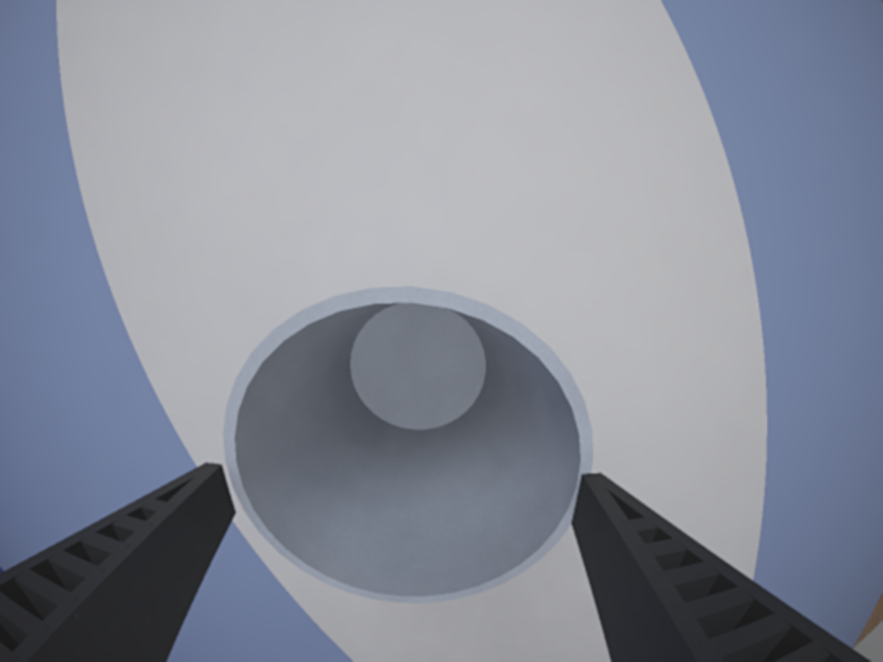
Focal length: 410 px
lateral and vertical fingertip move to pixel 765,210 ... Right 0.162m, up 0.073m.
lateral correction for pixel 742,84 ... Right 0.150m.
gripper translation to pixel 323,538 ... Left 0.023m, down 0.024m, forward 0.012m.
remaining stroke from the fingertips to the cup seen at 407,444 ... 0.068m.
